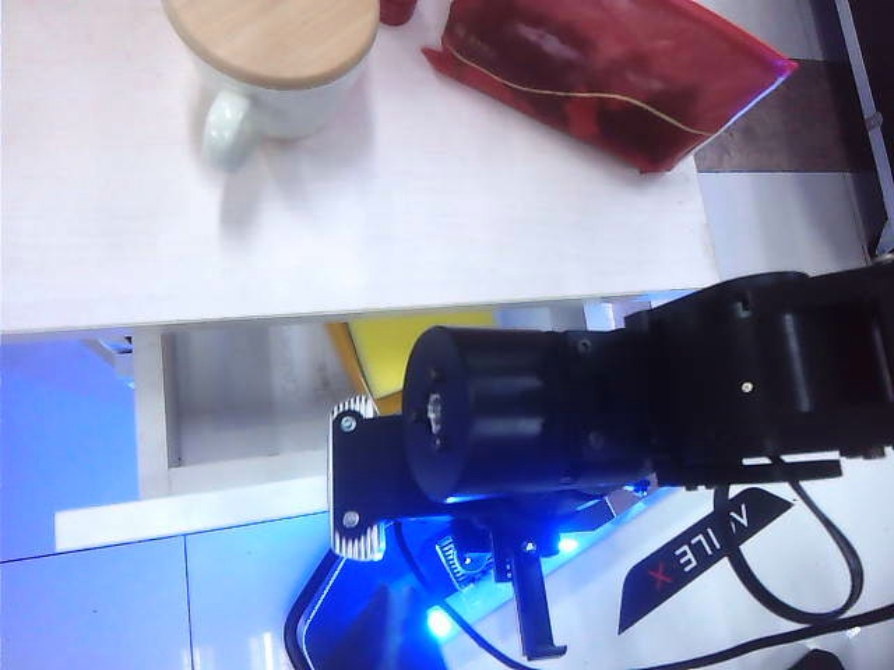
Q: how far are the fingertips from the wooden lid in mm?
289 millimetres

